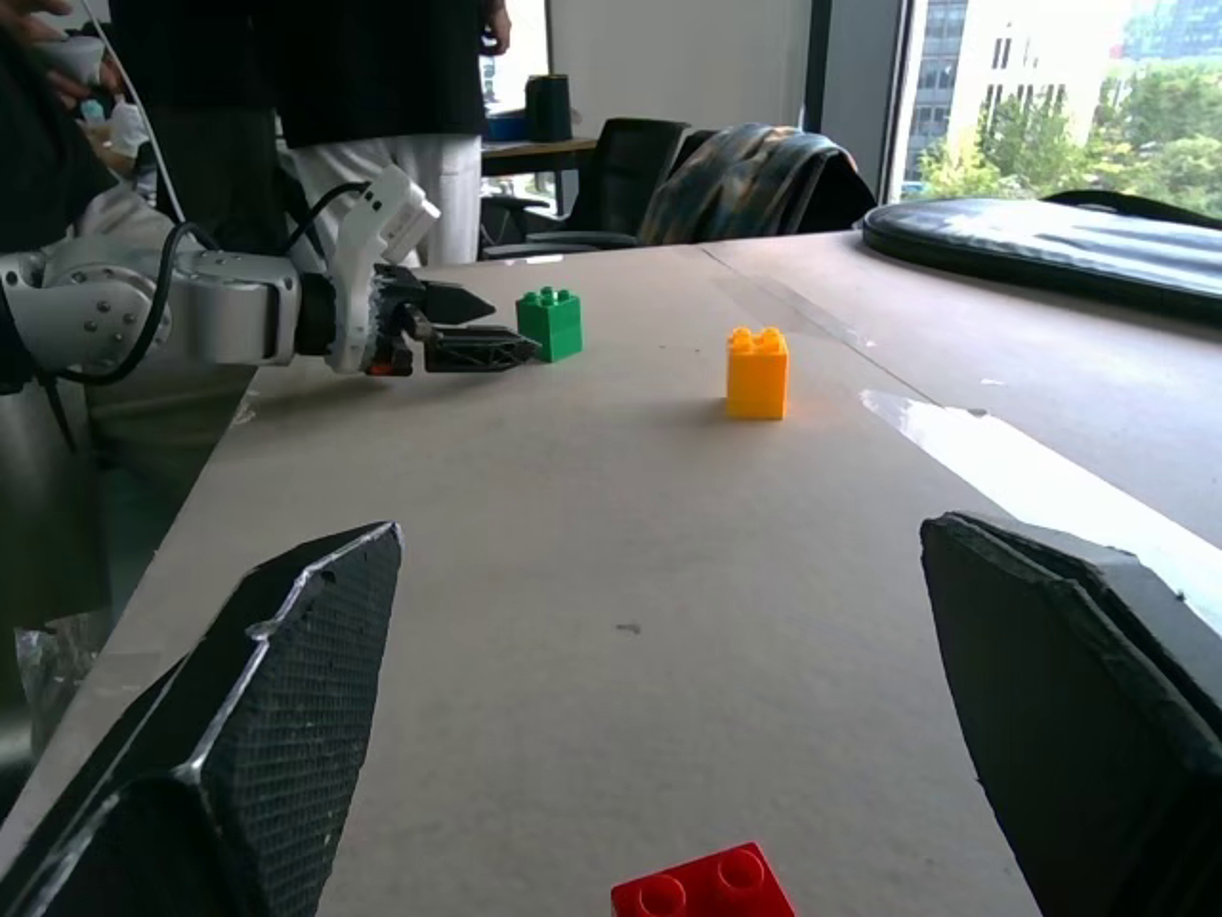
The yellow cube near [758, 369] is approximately 3 centimeters in width.
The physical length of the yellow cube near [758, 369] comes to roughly 5 centimeters.
